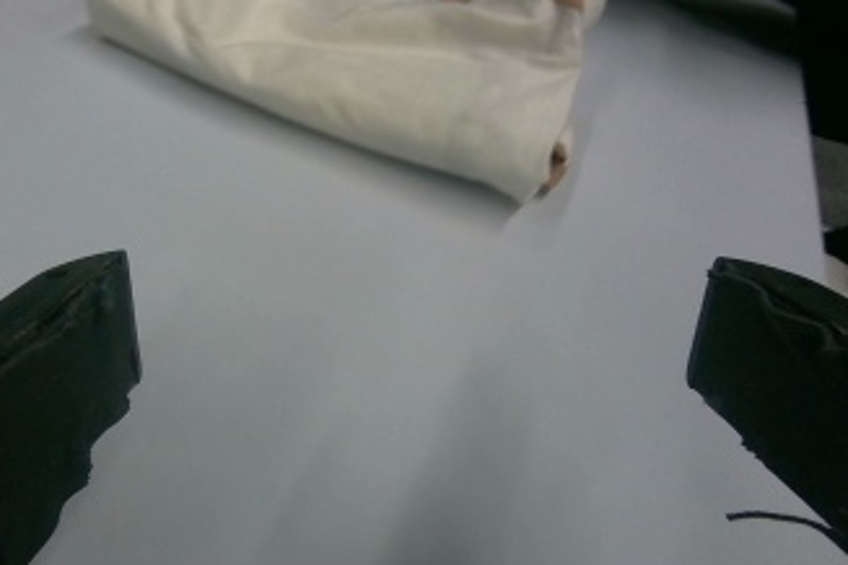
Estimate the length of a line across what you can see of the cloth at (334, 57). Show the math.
Actual size ~ 21.3 cm
Opposite edges: (94, 26), (575, 88)
Size in the image = sqrt((575 - 94)**2 + (88 - 26)**2) = 485 px
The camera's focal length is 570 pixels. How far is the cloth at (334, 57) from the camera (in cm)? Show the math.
Distance from the camera = focal length * actual size / size in the image = 570 * 21.3 / 485 = 25.0 cm
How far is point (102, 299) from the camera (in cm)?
7.7
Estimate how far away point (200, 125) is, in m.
0.23
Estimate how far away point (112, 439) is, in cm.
14.0
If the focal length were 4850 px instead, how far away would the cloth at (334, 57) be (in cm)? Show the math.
Distance from the camera = focal length * actual size / size in the image = 4850 * 21.3 / 485 = 213.0 cm
